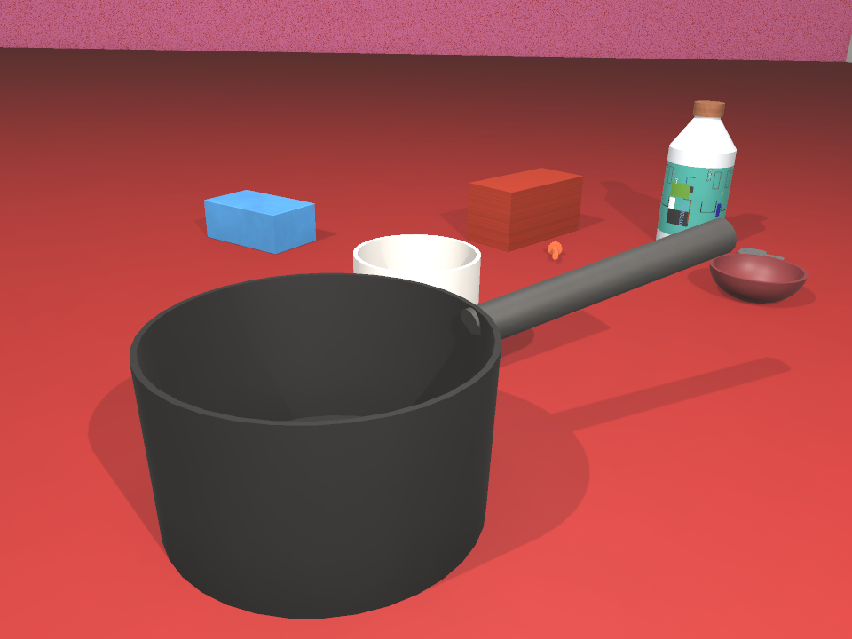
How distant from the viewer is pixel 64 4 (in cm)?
375.5

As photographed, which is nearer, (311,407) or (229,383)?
(229,383)

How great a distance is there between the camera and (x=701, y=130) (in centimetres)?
76.6

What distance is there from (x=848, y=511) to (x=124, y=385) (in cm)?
43.9

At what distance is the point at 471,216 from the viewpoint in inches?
31.95

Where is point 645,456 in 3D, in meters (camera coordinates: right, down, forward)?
(0.127, 0.079, 0.432)

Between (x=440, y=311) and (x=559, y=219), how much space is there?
0.46m

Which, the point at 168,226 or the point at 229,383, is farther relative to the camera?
the point at 168,226

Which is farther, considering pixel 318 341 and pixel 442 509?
pixel 318 341

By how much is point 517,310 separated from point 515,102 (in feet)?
5.74

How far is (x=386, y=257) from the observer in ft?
1.83

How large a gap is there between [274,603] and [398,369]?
0.16 metres

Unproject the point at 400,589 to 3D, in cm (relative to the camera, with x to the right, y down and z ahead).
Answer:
(-1.1, 11.6, 32.1)

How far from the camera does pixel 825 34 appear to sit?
156.22 inches

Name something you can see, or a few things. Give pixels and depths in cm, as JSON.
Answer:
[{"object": "box", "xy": [260, 221], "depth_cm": 76.1}, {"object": "block", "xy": [524, 208], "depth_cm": 78.5}]

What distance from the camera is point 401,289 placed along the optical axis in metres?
0.42

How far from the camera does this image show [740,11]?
390.5 centimetres

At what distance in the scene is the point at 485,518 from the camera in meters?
0.38
